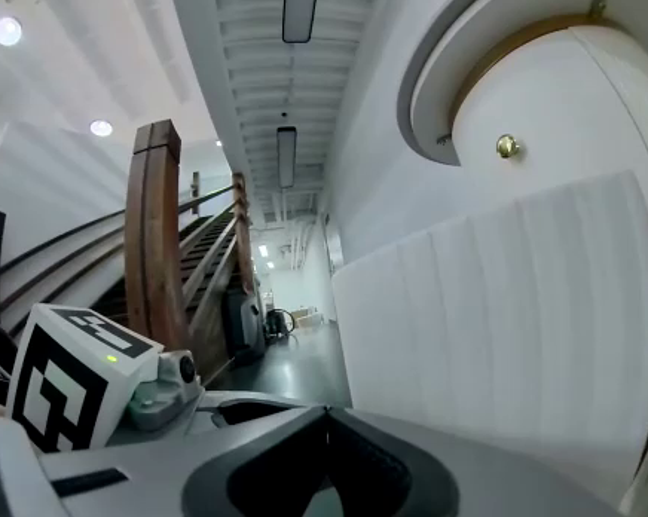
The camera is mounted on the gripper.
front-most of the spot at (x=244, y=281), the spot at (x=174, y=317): spot at (x=174, y=317)
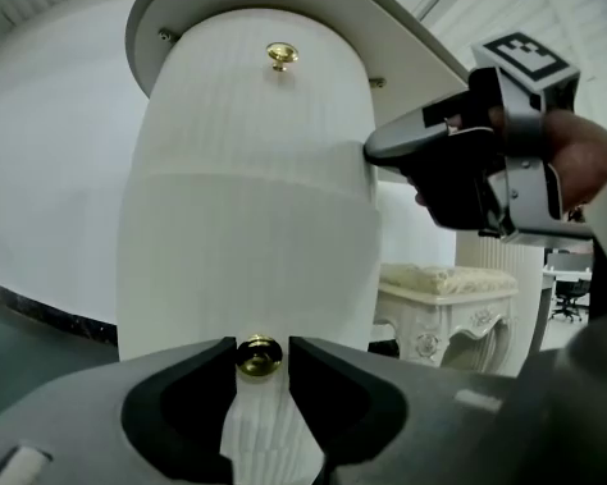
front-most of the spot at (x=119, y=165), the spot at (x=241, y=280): spot at (x=241, y=280)
